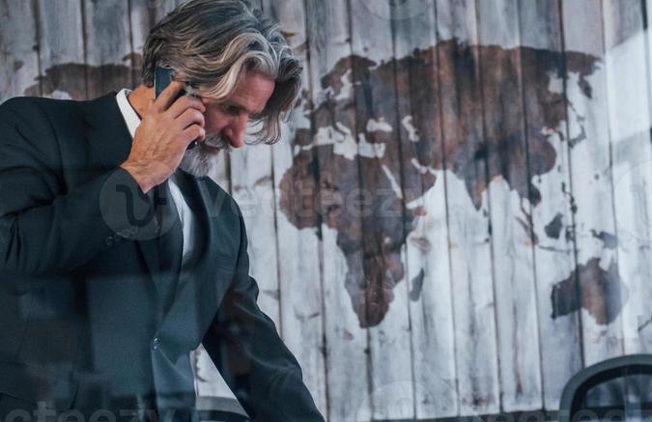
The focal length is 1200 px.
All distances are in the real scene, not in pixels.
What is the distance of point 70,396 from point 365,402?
1.21 m

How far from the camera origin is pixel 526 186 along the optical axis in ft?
10.2

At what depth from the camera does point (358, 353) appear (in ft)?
10.3

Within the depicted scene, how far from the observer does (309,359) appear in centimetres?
316

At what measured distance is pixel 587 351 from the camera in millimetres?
3145

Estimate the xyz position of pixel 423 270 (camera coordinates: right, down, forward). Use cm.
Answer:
(25, 15, 311)

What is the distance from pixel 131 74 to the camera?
3.15 meters

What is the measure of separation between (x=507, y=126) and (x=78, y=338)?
1.44 metres

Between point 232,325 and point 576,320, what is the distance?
1.16 meters

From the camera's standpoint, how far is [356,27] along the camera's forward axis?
10.4ft

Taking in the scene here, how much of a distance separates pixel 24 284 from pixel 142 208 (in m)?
0.22

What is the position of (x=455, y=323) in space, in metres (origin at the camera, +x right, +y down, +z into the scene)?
(0.33, 0.29, 3.07)

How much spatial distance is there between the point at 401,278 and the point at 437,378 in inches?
10.7

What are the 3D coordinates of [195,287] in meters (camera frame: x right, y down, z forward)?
(-0.23, 0.14, 2.24)

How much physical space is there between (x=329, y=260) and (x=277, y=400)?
0.86 meters

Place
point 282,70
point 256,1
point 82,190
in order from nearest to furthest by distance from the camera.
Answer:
point 82,190 < point 282,70 < point 256,1

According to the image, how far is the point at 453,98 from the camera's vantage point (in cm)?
316

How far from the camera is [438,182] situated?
313cm

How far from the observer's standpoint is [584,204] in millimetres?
3103

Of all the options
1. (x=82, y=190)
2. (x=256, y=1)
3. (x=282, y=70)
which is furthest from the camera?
(x=256, y=1)

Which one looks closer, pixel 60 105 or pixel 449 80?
pixel 60 105

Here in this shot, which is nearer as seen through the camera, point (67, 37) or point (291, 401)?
point (291, 401)

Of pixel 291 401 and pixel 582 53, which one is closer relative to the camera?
pixel 291 401
